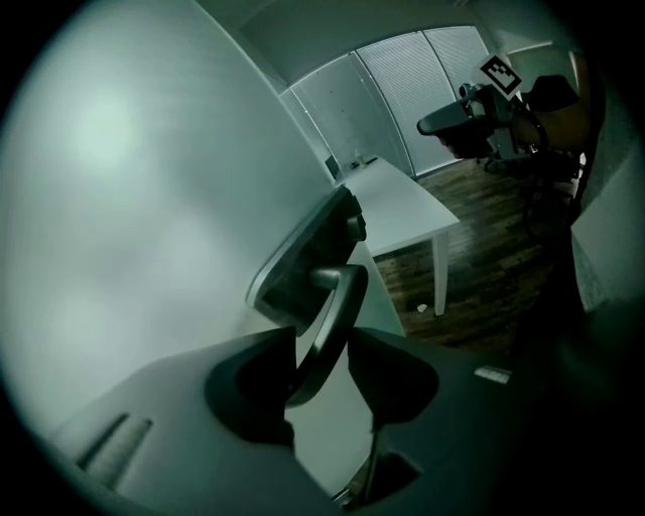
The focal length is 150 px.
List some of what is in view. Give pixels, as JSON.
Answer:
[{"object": "curved handle", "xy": [332, 314]}]

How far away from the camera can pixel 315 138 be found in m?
2.046

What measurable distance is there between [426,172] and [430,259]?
1.964 metres

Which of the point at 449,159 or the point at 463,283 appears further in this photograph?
the point at 449,159

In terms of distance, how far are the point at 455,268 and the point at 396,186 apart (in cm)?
77.3

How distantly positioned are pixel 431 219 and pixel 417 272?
0.801 metres

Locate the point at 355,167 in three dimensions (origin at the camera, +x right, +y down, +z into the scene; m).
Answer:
(0.379, -1.027, 1.619)

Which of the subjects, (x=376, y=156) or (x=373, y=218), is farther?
(x=376, y=156)

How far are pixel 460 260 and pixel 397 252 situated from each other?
0.549 meters

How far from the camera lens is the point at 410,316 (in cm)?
88.5

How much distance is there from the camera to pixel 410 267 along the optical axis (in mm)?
1157

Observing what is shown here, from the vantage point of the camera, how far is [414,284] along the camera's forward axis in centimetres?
102.9

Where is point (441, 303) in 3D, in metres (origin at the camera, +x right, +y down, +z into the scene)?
(0.650, 0.267, 0.687)

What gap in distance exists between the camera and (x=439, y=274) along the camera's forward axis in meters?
0.552

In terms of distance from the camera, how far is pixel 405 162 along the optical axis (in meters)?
2.103

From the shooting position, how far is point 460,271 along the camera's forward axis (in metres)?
0.878

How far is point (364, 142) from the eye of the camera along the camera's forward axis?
202.5cm

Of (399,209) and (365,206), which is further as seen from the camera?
(365,206)
